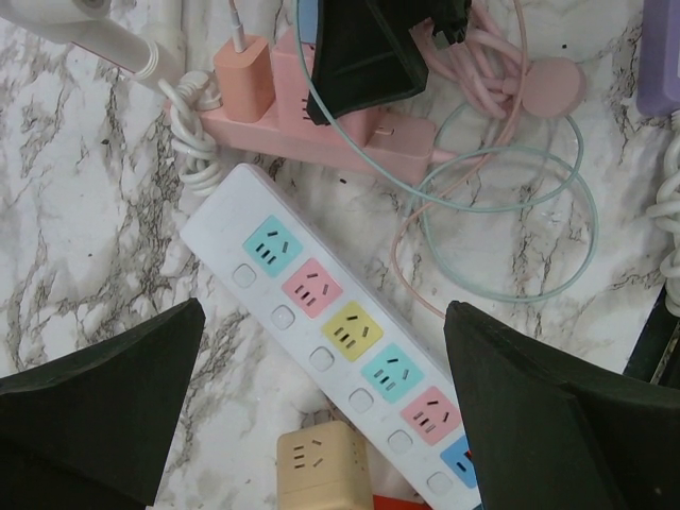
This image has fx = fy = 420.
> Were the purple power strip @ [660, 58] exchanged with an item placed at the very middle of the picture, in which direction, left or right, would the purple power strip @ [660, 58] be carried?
Left.
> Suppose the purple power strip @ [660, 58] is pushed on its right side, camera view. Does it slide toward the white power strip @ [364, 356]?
Yes.
